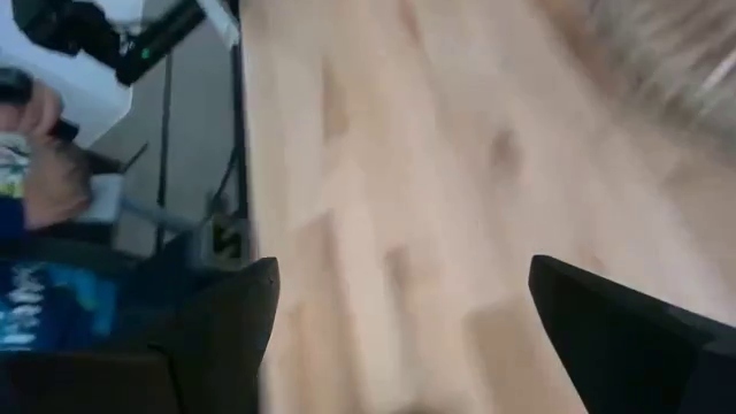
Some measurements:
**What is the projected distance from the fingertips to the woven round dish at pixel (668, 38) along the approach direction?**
Roughly 16 cm.

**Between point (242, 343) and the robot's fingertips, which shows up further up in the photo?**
The robot's fingertips.

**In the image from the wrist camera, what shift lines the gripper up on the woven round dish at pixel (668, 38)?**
Right: 17 cm / up: 7 cm.

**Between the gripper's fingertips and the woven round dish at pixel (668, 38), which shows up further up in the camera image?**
The woven round dish at pixel (668, 38).

